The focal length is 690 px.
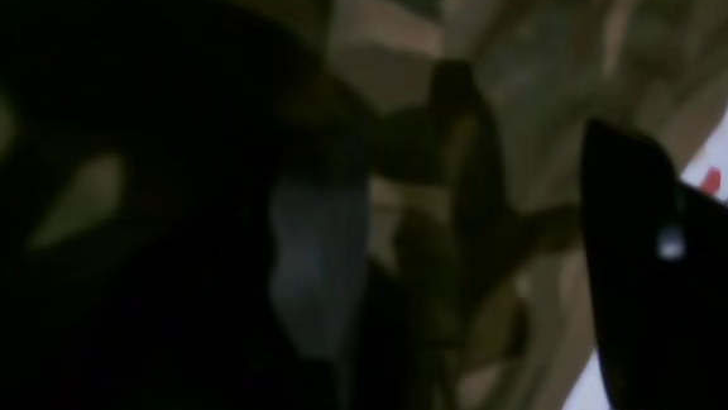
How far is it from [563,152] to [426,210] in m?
0.049

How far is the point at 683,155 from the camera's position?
0.677ft

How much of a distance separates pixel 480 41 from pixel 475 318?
0.071 metres

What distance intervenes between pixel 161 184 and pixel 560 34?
112 millimetres

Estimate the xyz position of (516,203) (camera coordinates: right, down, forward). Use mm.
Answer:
(42, 0, 183)

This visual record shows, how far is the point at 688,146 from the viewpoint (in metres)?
0.207

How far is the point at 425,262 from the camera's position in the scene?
171 mm

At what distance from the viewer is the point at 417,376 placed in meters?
0.175

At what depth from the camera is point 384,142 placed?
0.162 metres

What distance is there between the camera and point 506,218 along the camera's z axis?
18.2 centimetres

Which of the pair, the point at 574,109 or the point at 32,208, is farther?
the point at 574,109

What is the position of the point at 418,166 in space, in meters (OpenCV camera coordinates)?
(0.014, -0.009, 0.167)

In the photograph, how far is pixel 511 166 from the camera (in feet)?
0.600

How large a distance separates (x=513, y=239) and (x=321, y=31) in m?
0.076

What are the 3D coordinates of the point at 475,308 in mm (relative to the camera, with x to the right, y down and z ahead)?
(30, 27, 178)

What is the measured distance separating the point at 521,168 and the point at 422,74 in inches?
1.59

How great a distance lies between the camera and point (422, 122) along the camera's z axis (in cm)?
16.7

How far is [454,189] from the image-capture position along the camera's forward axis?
0.173 metres

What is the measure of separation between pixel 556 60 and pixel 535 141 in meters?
0.023
